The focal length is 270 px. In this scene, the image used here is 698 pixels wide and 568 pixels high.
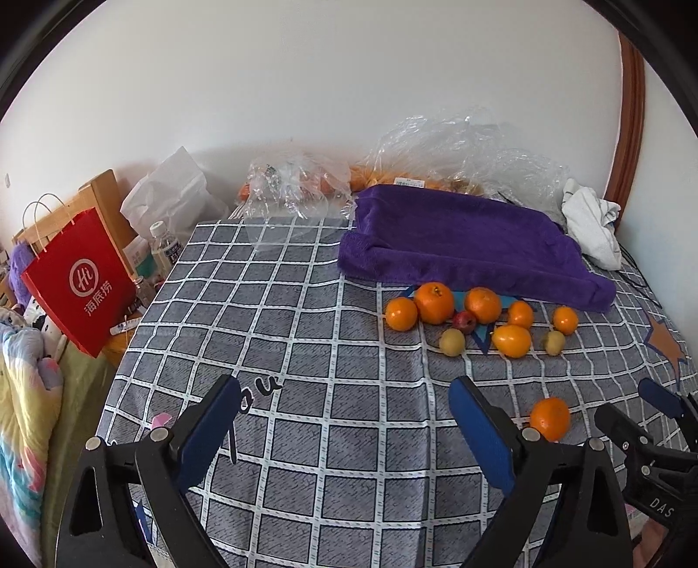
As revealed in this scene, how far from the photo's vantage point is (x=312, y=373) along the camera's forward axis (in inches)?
8.89

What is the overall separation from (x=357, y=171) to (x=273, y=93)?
26.0 cm

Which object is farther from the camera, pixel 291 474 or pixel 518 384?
pixel 518 384

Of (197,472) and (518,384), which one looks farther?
(518,384)

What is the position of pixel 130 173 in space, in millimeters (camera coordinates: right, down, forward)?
(-638, -386, 537)

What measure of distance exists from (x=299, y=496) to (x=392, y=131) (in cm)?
55.9

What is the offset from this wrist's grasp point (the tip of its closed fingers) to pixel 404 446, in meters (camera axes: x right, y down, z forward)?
(0.044, 0.070, 0.043)

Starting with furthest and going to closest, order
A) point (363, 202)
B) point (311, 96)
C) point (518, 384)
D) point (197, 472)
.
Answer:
point (311, 96) → point (363, 202) → point (518, 384) → point (197, 472)

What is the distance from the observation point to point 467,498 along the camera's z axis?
0.141 meters

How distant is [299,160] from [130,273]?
50.5 centimetres

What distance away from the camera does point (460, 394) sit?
0.313ft

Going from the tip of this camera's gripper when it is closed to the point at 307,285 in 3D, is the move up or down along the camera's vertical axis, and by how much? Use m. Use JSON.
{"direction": "up", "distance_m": 0.055}

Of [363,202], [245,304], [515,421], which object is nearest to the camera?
[515,421]

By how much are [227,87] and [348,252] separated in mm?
506

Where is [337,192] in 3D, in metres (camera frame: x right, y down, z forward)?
(-0.011, -0.171, 0.388)

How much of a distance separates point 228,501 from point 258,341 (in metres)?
0.151

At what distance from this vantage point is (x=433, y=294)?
244mm

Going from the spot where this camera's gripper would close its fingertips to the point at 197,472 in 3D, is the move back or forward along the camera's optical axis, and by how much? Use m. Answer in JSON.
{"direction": "back", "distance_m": 0.070}

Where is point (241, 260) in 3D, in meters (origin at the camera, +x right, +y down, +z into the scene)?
(-0.139, -0.057, 0.340)

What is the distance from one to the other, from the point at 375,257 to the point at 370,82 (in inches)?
16.08

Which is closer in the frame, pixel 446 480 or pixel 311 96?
pixel 446 480

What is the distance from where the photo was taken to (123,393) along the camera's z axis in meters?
0.194

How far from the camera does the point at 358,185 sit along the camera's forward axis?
482 mm

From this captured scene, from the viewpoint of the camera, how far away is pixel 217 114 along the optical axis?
0.450m

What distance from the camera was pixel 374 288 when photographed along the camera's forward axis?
300 millimetres

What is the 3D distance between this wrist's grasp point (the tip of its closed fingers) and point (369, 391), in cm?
8.8

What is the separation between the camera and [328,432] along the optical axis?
0.183 meters
